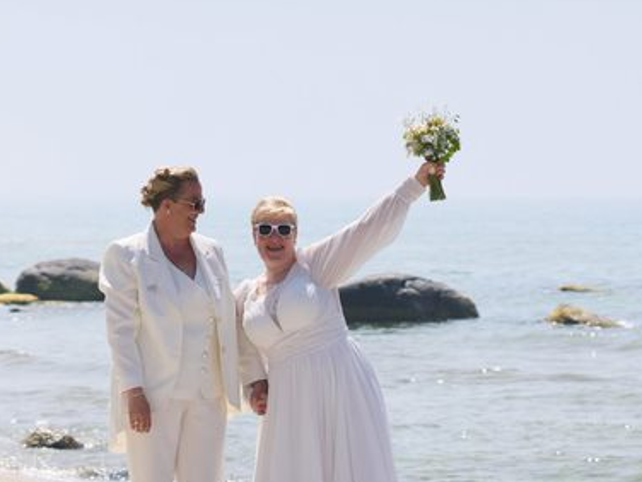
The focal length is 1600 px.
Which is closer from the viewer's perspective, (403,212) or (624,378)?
(403,212)

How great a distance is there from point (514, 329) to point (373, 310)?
3.52m

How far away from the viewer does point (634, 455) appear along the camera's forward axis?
17.2 metres

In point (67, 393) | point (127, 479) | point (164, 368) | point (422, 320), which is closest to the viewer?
point (164, 368)

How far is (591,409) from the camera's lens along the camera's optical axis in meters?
21.4

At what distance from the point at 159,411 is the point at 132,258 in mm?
773

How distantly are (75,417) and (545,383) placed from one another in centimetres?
765

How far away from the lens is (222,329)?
8.13m

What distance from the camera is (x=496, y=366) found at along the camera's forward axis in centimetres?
2720

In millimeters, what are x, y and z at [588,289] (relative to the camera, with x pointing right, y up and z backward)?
(8198, -1494, -49143)

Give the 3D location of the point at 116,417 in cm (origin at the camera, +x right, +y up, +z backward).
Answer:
(-103, -89, -810)

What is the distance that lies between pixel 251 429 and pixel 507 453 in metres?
3.19

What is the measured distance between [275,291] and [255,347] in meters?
0.37

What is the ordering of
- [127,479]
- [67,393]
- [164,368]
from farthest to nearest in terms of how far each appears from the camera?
[67,393] > [127,479] > [164,368]

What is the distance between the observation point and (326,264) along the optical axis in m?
8.10

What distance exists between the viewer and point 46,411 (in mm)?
21419

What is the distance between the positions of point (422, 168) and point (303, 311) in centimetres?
95

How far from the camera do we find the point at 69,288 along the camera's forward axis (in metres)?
43.5

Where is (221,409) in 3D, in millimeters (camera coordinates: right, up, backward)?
(-509, -858, -8185)

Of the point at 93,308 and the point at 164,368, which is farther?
the point at 93,308

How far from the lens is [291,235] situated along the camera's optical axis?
26.5 ft

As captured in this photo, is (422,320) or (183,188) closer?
(183,188)

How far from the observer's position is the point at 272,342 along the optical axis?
8101 mm
